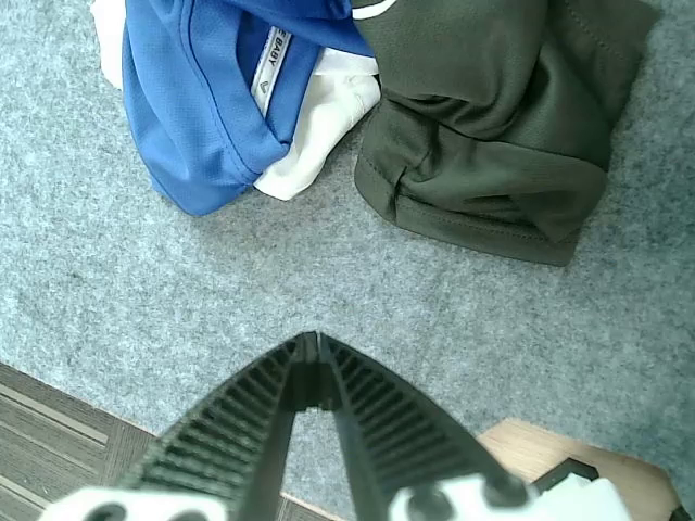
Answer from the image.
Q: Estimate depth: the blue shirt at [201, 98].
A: Depth: 22.1 centimetres.
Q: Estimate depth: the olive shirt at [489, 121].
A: Depth: 21.0 centimetres.
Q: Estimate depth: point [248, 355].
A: Depth: 27.7 centimetres.
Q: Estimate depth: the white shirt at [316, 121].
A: Depth: 23.4 centimetres.
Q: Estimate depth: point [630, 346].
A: Depth: 22.7 centimetres.
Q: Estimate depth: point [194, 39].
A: Depth: 20.7 centimetres.
